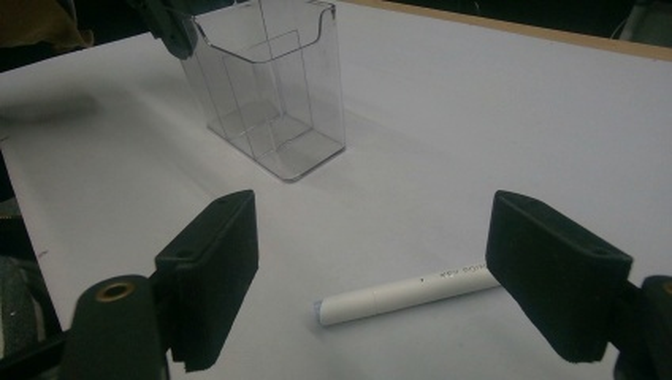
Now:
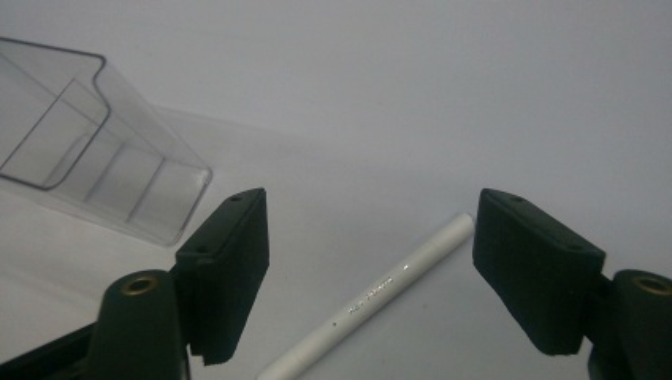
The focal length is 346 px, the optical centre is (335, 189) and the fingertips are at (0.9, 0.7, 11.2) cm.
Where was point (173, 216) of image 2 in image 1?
[299, 164]
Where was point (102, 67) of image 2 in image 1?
[328, 9]
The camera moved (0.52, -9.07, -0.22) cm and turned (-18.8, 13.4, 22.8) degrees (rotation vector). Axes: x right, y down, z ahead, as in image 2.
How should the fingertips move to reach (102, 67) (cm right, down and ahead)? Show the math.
Same point in image 1: (328, 9)
Lens distortion: small
Without the rotation = (328, 9) rotated by (18.8, -13.4, -22.8) degrees = (108, -146)
Parallax in y = -146 − 67 = -213 px
Pixels from centre = -146 − 189 = -335 px
Depth = (focal length × move down − pixels from centre × move ahead) / parallax = (346 × (-9.07) − (-335) × (-0.22)) / (-213) = (-3138.22 − 73.7) / (-213) = -3211.92 / (-213) = 15.1 cm
Right of the camera ≈ -10.3 cm
Down from the camera ≈ -5.4 cm
Offset = (right, down, depth) − fingertips = (-10.3, -5.4, 15.1) − (0.9, 0.7, 11.2) = (-11.2, -6.1, 3.9) cm
Would closing now pinch that exact spot? no
